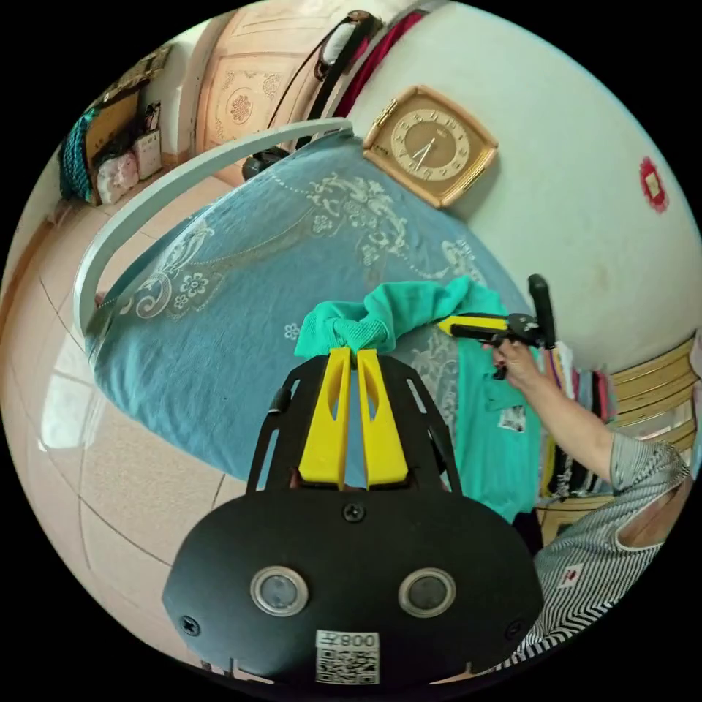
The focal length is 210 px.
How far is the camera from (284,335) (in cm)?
31.5

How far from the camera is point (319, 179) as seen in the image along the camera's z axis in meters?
0.45

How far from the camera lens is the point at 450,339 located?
511 mm

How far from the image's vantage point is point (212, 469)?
0.732 feet

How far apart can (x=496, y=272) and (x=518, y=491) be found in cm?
96.5

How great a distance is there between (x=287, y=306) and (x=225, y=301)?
10.1 cm

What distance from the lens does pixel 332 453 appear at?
6.8 cm

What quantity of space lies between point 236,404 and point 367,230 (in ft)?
1.59

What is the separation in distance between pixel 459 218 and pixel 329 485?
1.15 m

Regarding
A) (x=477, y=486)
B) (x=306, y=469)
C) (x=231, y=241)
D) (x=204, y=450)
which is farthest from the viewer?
(x=477, y=486)

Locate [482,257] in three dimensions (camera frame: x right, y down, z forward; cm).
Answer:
(59.0, -45.8, 78.3)

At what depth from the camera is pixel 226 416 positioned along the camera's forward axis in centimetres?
24.4

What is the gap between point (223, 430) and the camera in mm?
237

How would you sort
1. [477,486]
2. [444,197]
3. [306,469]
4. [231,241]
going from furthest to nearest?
[444,197] → [477,486] → [231,241] → [306,469]

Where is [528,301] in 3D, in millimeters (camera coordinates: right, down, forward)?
(1095, -343, 999)

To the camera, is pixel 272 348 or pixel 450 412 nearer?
pixel 272 348

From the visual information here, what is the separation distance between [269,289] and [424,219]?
63.0 cm

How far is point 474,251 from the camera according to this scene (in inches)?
29.93

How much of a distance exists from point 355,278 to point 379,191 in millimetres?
425

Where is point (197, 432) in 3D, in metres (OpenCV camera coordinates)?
(-0.214, 0.104, 0.219)

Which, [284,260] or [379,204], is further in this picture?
[379,204]

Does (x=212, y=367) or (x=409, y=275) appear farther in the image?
(x=409, y=275)

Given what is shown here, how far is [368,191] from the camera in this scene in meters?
0.53
